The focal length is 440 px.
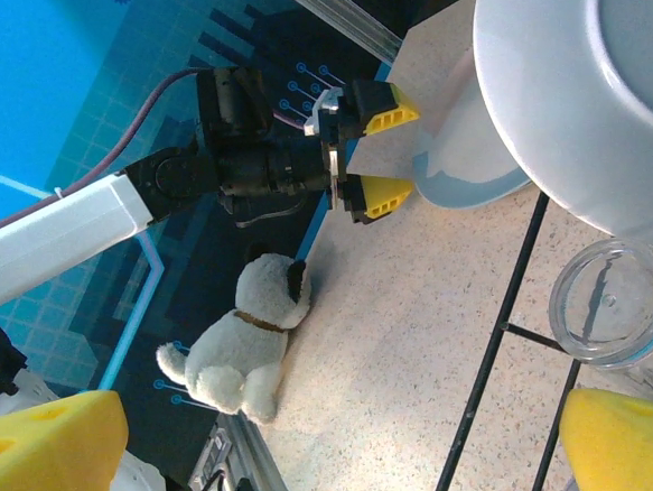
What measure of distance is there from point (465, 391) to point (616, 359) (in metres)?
0.198

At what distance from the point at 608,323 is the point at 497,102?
0.107 metres

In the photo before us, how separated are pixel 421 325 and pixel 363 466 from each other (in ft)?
0.483

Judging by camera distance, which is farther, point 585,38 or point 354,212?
point 354,212

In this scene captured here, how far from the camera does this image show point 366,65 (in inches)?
32.85

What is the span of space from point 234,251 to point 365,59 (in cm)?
43.8

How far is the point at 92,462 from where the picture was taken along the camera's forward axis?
8.4 centimetres

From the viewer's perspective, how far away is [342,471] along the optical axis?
1.452 feet

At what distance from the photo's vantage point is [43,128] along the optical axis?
0.657 m

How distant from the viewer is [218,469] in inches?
27.75

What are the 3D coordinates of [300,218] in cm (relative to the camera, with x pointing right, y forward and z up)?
(-4.8, 82.9, 5.1)

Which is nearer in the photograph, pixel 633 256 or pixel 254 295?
pixel 633 256

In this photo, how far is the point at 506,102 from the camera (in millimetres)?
198

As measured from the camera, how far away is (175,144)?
0.728m

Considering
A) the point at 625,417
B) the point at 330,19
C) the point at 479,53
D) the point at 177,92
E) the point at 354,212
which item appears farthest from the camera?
the point at 330,19

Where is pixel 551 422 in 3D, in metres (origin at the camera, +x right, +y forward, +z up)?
(0.147, 0.280, -0.115)

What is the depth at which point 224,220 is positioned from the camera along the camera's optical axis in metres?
0.776

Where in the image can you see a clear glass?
(616, 303)
